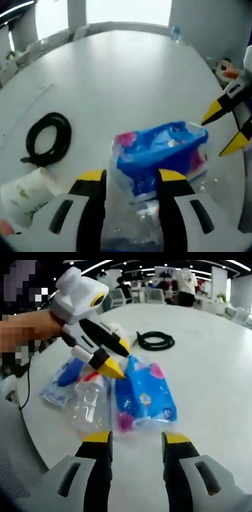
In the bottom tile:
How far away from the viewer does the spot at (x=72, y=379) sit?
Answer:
~247 mm
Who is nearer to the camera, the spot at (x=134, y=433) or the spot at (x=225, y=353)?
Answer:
the spot at (x=134, y=433)
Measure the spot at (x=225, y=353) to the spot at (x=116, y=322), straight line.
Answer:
~521 mm
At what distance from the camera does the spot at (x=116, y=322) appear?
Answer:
~517 mm
